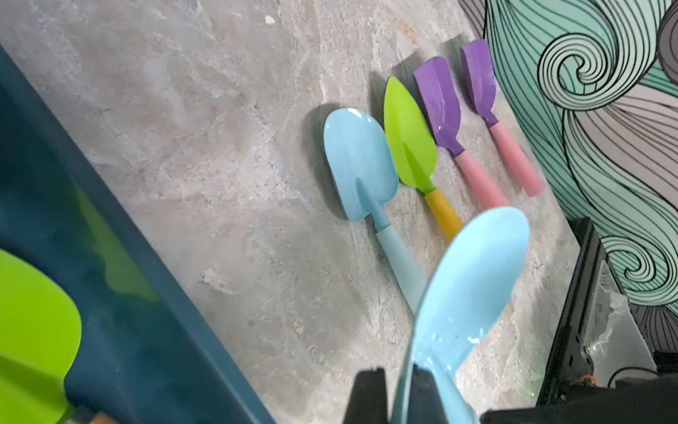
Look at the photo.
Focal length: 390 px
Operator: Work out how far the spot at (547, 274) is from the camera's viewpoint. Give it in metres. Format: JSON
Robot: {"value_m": 0.499}
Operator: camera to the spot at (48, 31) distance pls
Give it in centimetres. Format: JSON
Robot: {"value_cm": 22.7}
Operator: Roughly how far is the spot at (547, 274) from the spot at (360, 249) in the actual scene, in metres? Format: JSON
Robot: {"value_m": 0.312}
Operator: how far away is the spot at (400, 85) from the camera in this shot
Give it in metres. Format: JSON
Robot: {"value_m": 0.373}
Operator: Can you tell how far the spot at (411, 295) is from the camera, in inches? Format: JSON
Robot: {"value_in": 13.3}
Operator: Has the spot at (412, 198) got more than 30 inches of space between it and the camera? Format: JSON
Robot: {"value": false}
